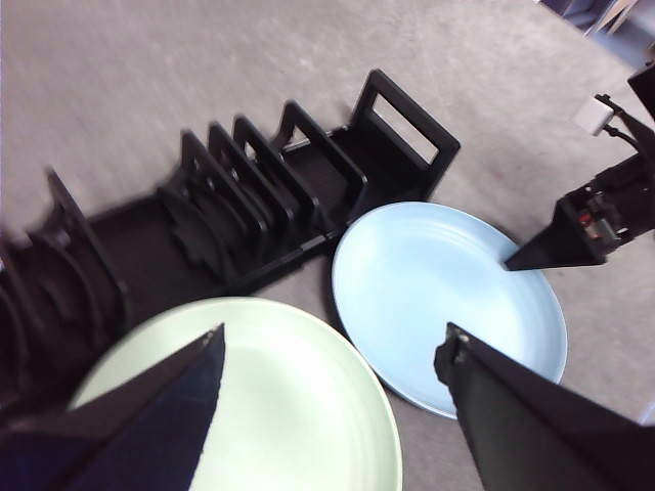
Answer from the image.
### Which side would I find the blue plate seen at (444, 302) on relative to my fingers, left or right?
(A) right (B) left
A

### How far is the rack seen at (255, 205) from my fingertips?
(A) 8.7in (B) 14.6in
A

### State the distance between the gripper fingertips and the green plate seen at (255, 398).
(A) 5.3in (B) 8.3in
B

### Would the hand remain short of the blue plate seen at (444, 302) following a 5in forward move along its axis?
(A) Yes (B) No
A

